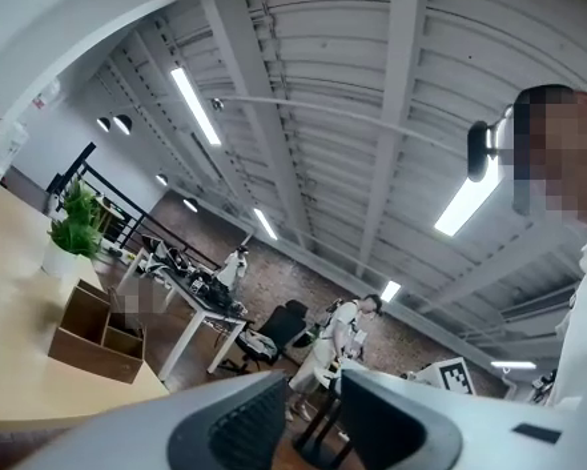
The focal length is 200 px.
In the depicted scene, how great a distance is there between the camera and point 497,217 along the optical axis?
1472 mm

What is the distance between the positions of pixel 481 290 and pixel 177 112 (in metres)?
6.272

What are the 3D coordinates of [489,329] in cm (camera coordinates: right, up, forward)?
(339.0, -151.4, 227.6)

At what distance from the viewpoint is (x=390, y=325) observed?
389.7cm

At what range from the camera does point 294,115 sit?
2341 millimetres

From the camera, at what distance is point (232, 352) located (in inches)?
102.30

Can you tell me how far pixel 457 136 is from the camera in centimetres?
131.2

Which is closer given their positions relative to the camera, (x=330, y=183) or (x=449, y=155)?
(x=449, y=155)

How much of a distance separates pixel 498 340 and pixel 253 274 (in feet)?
18.571

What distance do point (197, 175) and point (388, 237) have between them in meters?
5.008

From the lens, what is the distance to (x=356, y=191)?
2.746 meters

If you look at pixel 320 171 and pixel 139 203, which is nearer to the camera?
pixel 320 171

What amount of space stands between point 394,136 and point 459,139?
563 mm

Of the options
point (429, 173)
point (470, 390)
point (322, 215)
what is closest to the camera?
point (470, 390)

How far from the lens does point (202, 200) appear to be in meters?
6.270

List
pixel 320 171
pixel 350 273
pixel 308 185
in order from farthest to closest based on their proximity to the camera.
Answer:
pixel 350 273 > pixel 308 185 > pixel 320 171

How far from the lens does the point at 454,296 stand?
240.8 centimetres

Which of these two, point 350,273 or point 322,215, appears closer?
point 322,215

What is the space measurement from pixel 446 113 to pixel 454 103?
0.113 m

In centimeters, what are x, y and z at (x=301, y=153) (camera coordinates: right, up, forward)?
(9.9, 116.4, 285.2)

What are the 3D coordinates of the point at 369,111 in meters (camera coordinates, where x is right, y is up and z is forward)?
(0.677, 1.198, 1.728)

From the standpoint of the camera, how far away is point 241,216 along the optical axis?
19.435 ft

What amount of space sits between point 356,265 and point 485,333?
302.0 centimetres
